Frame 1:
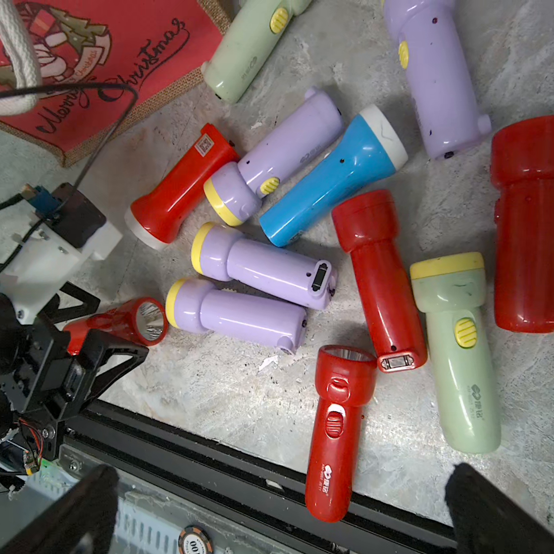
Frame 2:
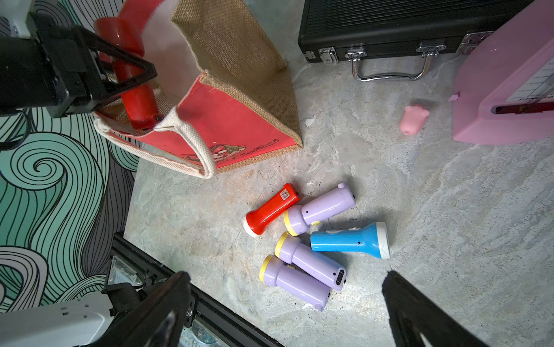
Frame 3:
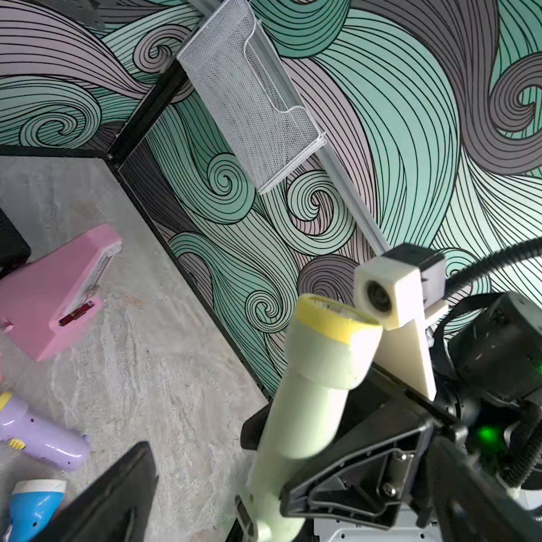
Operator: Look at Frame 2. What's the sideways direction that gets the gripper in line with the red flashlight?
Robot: Left.
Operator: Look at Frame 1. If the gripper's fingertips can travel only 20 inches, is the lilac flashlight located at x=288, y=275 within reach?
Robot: Yes.
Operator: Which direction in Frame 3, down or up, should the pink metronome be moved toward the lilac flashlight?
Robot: Down.
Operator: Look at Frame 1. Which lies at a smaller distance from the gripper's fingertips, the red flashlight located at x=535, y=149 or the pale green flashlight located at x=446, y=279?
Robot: The pale green flashlight.
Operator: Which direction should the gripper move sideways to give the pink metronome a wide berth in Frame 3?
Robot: Right.
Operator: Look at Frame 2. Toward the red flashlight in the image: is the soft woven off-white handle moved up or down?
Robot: Down.
